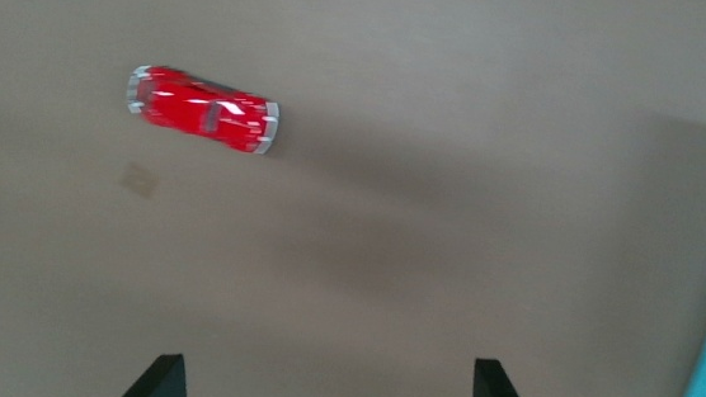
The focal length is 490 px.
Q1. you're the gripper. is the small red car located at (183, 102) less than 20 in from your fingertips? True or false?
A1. True.

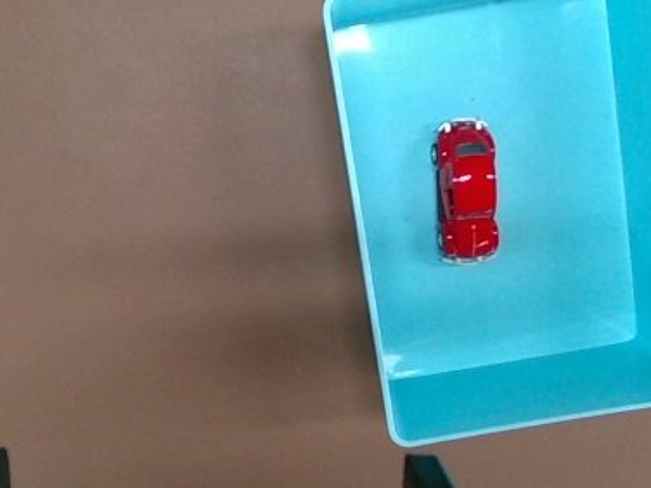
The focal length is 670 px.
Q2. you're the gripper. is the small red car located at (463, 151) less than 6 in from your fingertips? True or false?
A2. False.

